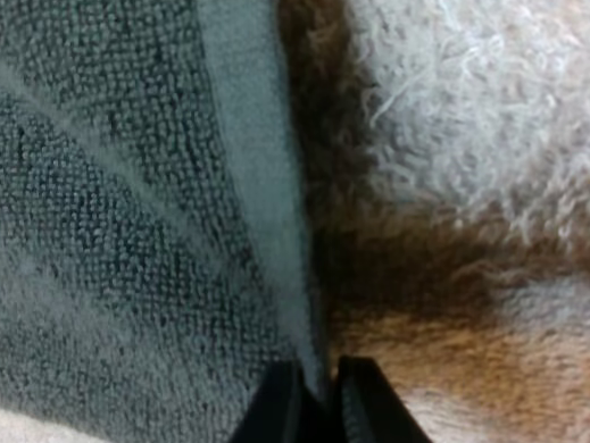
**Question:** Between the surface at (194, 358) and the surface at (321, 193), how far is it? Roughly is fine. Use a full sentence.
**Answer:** The estimated distance from the surface at (194, 358) to the surface at (321, 193) is 5 cm.

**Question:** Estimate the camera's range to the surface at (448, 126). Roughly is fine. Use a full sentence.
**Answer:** The photo places the surface at (448, 126) at a depth of 11 cm.

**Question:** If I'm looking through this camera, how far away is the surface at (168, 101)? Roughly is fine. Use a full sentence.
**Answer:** In camera coordinates, the surface at (168, 101) has a depth of 13 cm.

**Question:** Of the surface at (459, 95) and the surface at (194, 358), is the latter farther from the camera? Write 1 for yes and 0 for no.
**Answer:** 1

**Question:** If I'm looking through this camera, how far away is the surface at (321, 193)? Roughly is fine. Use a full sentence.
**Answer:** The estimated depth of the surface at (321, 193) from the camera is 12 cm.

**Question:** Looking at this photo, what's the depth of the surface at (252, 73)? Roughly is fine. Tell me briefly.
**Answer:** The scene depth at the surface at (252, 73) is 12 cm.

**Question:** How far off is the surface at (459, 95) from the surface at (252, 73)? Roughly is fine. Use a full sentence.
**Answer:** Taking depth into account, the surface at (252, 73) and the surface at (459, 95) are 3 cm apart.

